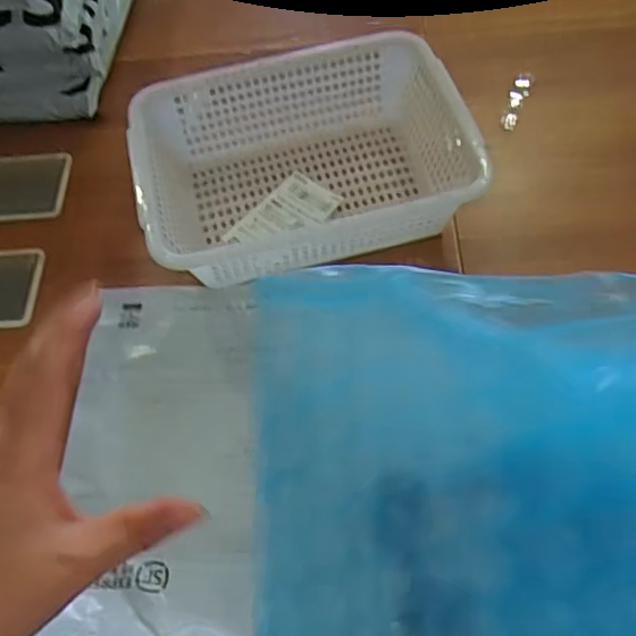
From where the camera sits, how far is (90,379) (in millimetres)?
660

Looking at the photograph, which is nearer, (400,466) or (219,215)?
(400,466)

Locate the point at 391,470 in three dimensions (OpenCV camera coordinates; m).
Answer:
(0.040, 0.083, 0.356)

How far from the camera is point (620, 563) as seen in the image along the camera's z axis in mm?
279

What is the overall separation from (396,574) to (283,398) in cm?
11.8

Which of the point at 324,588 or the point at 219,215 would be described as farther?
the point at 219,215

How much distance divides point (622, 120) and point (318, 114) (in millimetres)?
365

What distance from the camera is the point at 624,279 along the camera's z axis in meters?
0.336

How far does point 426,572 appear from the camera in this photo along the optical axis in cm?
34.4

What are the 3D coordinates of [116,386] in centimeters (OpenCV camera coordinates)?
(-20.2, 6.9, 65.6)

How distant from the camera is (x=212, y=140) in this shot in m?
0.802

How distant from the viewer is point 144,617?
0.520 meters

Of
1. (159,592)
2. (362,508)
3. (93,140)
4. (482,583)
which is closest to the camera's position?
(482,583)

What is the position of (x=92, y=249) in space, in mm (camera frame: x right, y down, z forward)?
(-269, -82, 781)

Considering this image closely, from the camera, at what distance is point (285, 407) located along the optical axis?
1.288 ft

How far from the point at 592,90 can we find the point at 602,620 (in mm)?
692

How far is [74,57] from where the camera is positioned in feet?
2.644

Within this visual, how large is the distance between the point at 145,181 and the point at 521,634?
552mm

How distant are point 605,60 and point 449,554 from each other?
2.286 feet

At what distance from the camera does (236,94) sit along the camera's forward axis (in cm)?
77.9

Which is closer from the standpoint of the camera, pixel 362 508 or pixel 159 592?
pixel 362 508

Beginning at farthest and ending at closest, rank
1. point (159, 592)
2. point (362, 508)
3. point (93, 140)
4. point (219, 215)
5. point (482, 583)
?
point (93, 140) > point (219, 215) > point (159, 592) > point (362, 508) > point (482, 583)

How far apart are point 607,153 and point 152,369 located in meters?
0.580
